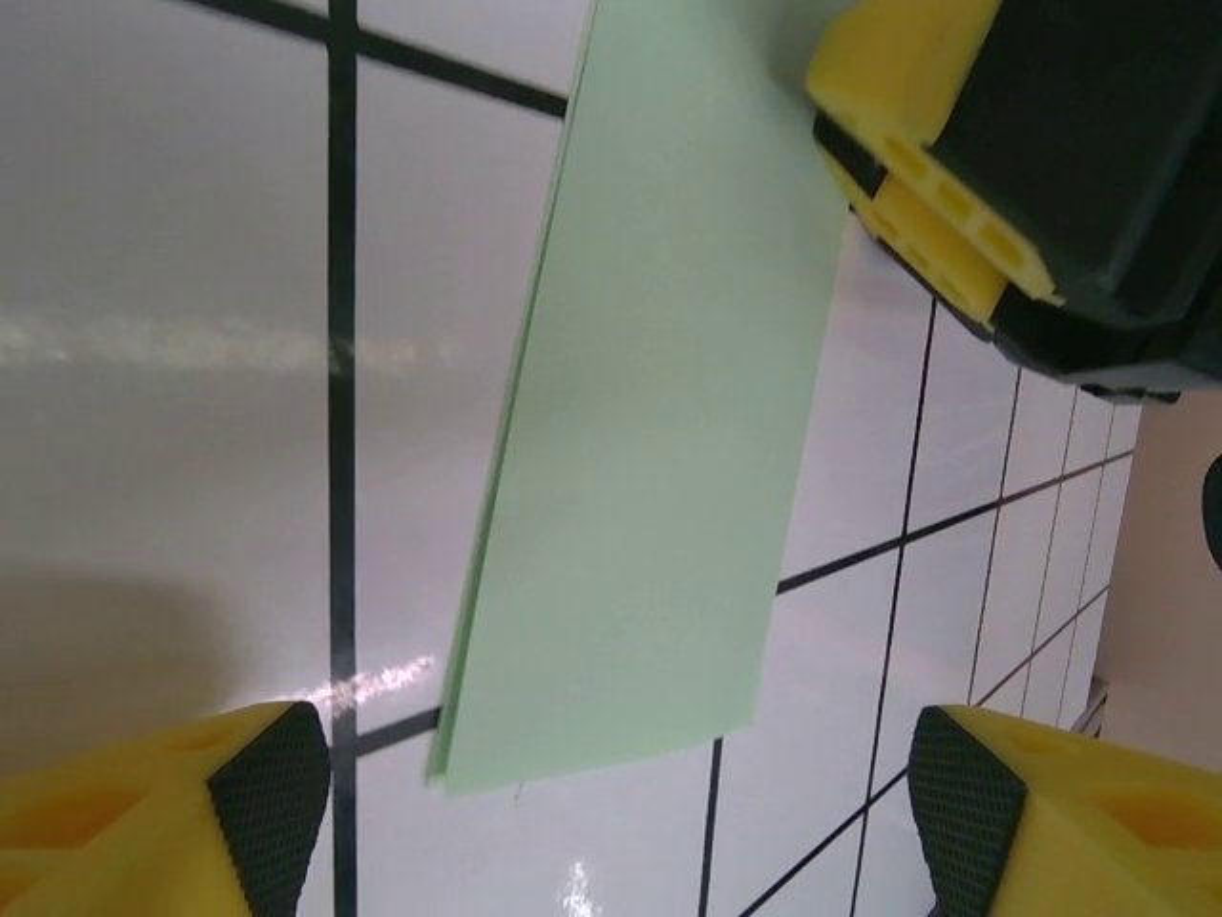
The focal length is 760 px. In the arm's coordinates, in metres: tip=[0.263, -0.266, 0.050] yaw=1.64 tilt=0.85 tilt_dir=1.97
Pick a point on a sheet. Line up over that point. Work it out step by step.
Sheet: pixel (650, 440)
Where the gripper would land: (427, 637)
Gap right in the picture ≈ 0.053 m
Gap up in the picture ≈ 0.025 m
Picture right, in the arm's axes = (cos(yaw), sin(yaw)) = (cos(1.64), sin(1.64)) = (-0.069, 0.998)
Picture up, in the arm's axes = (-sin(yaw), cos(yaw)) = (-0.998, -0.069)
Move = gap right × picture right + gap up × picture up = 0.053 × (-0.069, 0.998) + 0.025 × (-0.998, -0.069) = (-0.029, 0.051) m
New position = tip + move = (0.263, -0.266) + (-0.029, 0.051) = (0.234, -0.215) m
Length of the move = √((-0.029)² + 0.051²) = 0.059 m
Lined up before the move (within 0.02 m)? 0.059 ≥ 0.02, so no
